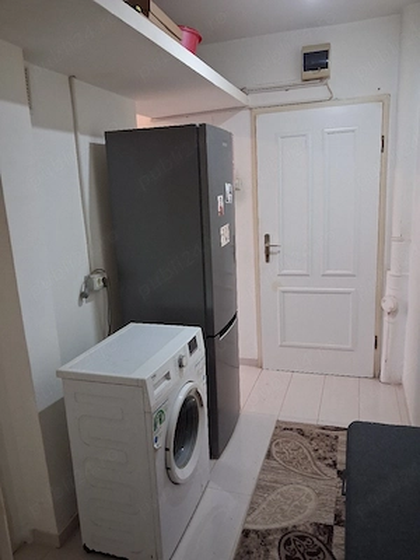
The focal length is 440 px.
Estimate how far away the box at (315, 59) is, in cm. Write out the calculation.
Opposite edges: (315, 44), (315, 79)
Actual size ≈ 24.1 cm
Size in pixels = 79 − 44 = 35 px
Depth = focal length × actual size / size in pixels = 440 × 24.1 / 35 = 303.0 cm
